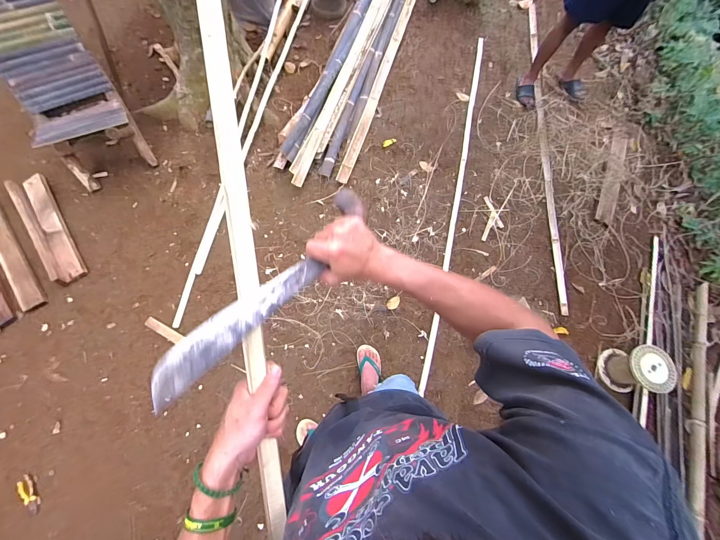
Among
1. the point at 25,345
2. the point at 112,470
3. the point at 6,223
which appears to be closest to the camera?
the point at 112,470

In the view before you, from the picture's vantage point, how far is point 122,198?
181.2 centimetres

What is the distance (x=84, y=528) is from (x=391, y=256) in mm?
1766

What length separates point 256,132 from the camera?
6.405ft

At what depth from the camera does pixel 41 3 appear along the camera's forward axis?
1504mm

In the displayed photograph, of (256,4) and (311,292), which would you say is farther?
(256,4)

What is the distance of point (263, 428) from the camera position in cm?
39.4

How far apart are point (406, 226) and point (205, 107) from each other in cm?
142.4

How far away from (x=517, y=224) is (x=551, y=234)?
181mm

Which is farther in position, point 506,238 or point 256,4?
point 256,4

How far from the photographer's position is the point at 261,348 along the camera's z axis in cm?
42.1

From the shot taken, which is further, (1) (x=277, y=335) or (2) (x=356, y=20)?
(2) (x=356, y=20)

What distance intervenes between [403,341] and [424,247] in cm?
49.9

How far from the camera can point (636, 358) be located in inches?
52.13

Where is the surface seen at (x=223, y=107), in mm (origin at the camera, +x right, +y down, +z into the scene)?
(-165, -197, 391)

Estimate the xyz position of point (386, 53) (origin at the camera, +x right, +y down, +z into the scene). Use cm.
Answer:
(17.7, -143.2, 213.1)

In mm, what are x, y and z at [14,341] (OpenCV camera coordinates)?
(-1634, 337, 1523)

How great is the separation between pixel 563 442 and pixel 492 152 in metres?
2.004

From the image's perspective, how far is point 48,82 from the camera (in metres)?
1.599

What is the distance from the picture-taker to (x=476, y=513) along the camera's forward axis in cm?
22.8

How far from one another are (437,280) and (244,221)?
0.278 meters

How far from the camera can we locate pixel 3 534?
4.152ft

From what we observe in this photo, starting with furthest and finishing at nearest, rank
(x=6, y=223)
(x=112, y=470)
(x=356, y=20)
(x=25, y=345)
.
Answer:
(x=356, y=20) > (x=6, y=223) > (x=25, y=345) > (x=112, y=470)
